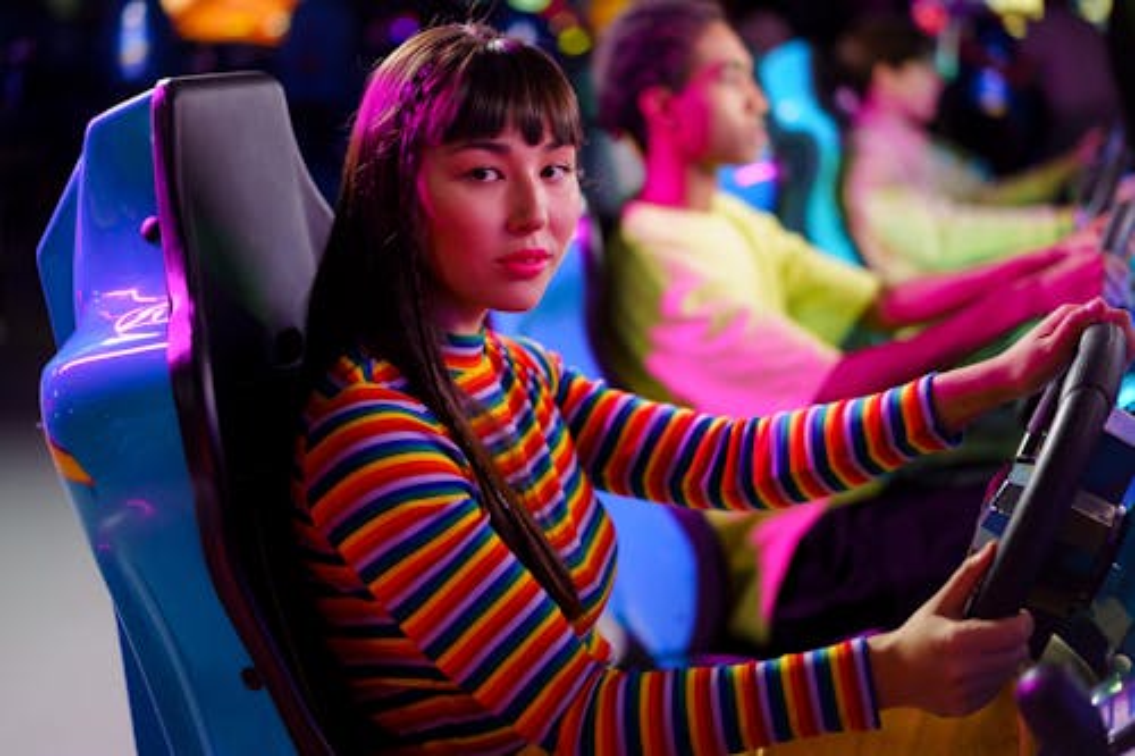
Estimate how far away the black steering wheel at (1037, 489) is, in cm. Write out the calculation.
Edges: (1116, 326), (975, 617)
Actual size ≈ 20.5 cm
Apparent size = √((1116 − 975)² + (617 − 326)²) = 323 px
Focal length ≈ 1490 px
Depth = focal length × actual size / apparent size = 1490 × 20.5 / 323 = 94.6 cm
